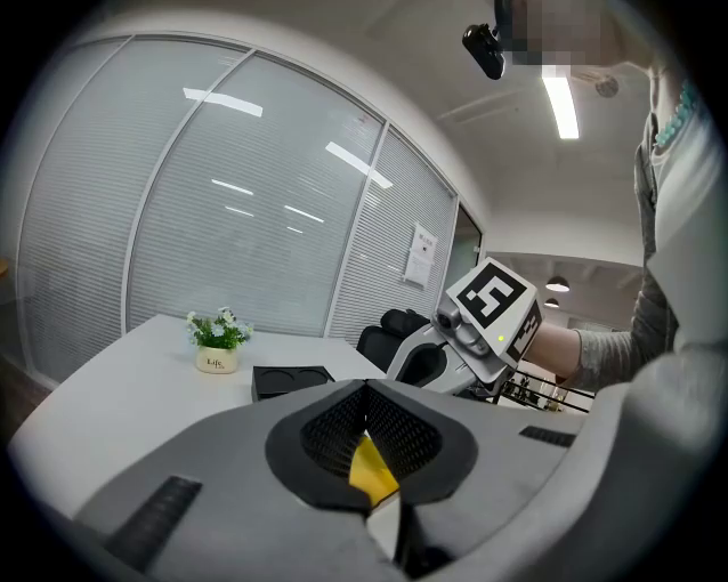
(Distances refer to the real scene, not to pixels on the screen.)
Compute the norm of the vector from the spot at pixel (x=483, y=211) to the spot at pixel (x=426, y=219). 1.444 metres
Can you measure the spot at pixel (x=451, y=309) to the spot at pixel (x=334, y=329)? 0.985 metres
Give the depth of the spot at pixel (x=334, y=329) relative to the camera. 1.090 metres
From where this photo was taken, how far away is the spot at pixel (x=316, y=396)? 0.080 metres
